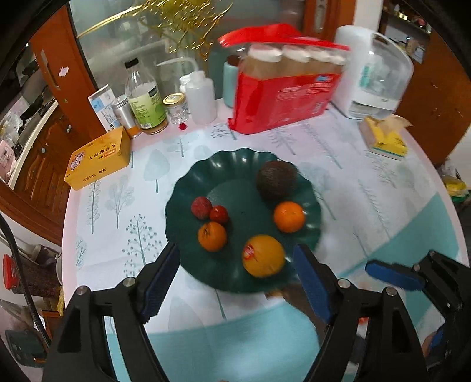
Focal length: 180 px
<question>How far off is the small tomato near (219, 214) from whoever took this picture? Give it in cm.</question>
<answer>26.0 centimeters</answer>
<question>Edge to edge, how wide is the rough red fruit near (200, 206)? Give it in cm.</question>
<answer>3.2 centimeters</answer>
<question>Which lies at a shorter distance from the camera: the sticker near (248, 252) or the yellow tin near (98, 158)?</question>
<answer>the sticker</answer>
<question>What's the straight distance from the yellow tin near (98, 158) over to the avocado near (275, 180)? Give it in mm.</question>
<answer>367 millimeters</answer>
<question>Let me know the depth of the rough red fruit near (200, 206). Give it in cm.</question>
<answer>26.7 centimeters</answer>
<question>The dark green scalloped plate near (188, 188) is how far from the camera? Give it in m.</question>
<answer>0.296 meters</answer>
